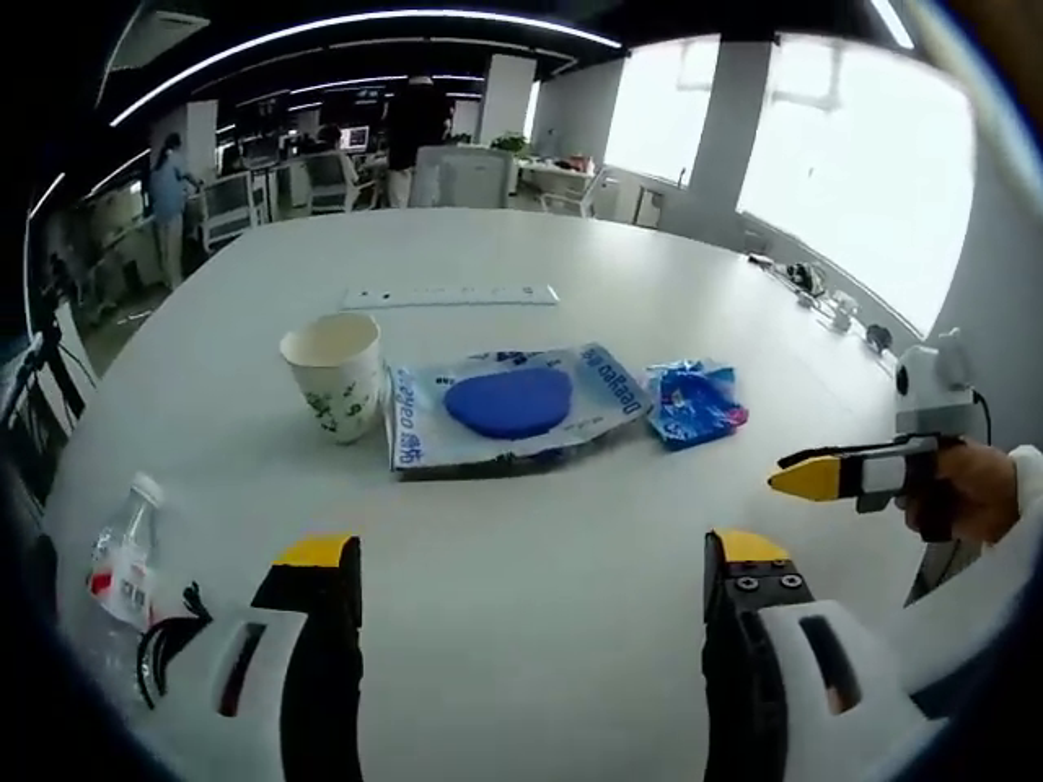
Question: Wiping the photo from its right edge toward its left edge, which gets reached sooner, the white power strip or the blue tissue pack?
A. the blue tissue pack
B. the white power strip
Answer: A

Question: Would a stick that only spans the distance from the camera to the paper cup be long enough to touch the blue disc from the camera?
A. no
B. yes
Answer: A

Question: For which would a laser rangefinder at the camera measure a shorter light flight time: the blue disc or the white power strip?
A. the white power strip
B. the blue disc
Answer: B

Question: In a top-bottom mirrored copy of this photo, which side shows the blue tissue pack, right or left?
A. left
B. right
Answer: B

